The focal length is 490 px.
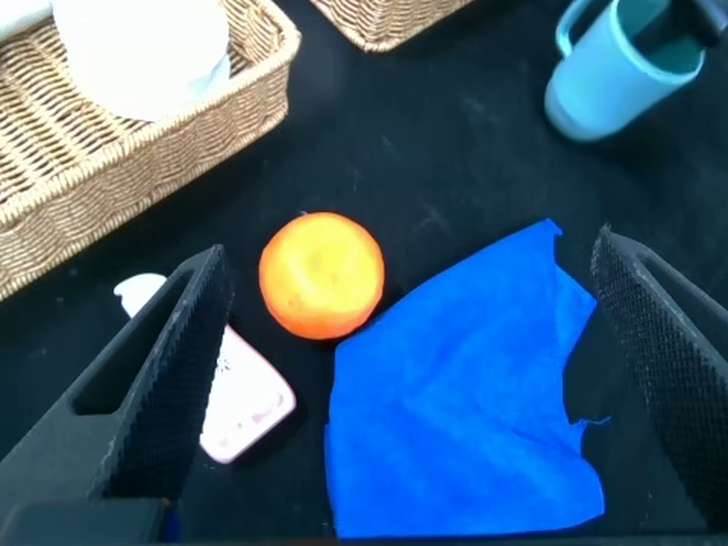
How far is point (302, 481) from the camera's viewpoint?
27.4cm

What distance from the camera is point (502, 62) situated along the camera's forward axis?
0.445 metres

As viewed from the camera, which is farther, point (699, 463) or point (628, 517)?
point (628, 517)

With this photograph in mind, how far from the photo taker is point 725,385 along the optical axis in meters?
0.075

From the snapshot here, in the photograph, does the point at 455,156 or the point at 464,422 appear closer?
the point at 464,422

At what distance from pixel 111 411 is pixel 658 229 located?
1.474 feet

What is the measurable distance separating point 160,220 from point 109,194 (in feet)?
0.135

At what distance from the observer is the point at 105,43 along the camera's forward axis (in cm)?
29.4

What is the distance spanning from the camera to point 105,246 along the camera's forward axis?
0.300 metres

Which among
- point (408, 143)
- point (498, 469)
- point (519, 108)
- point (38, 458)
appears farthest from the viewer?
point (519, 108)

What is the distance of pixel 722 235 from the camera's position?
428 millimetres

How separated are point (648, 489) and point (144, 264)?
0.355 m

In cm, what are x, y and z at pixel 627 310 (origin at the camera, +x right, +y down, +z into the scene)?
(5.7, 0.8, 10.4)

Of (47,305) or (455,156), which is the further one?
(455,156)

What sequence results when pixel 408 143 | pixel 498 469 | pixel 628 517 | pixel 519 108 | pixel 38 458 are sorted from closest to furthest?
pixel 38 458, pixel 498 469, pixel 628 517, pixel 408 143, pixel 519 108

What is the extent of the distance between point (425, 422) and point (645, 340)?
0.191 meters

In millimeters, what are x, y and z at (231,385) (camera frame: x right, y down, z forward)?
(-70, 59, 258)

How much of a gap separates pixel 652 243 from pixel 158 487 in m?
0.432

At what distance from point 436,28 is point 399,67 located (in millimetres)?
69

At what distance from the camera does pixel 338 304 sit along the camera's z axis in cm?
27.1

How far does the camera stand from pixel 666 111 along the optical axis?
47.5 cm

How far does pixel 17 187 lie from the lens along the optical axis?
295mm

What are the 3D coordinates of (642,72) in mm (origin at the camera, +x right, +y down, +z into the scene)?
(190, -137, 328)
